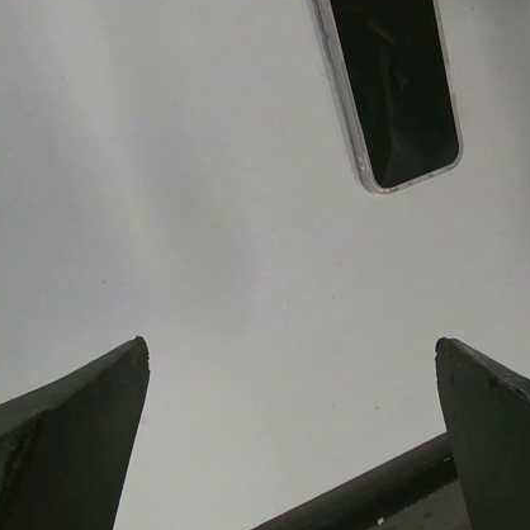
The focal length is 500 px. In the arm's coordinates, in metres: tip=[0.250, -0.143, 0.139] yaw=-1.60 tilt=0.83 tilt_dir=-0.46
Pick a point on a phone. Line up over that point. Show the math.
Phone: at (383, 29)
Spot straight below the gripper: (191, 294)
Gap right in the image ≈ 0.112 m
Gap up in the image ≈ 0.146 m
Image right, in the arm's axes = (cos(yaw), sin(yaw)) = (cos(-1.60), sin(-1.60)) = (-0.029, -1.000)
Image up, in the arm's axes = (-sin(yaw), cos(yaw)) = (1.000, -0.029)
Move = gap right × image right + gap up × image up = 0.112 × (-0.029, -1.000) + 0.146 × (1.000, -0.029) = (0.143, -0.116) m
New position = tip + move = (0.250, -0.143) + (0.143, -0.116) = (0.393, -0.259) m
Distance to move = √(0.143² + (-0.116)²) = 0.184 m
Lined up already (within 0.02 m)? 0.184 ≥ 0.02, so no
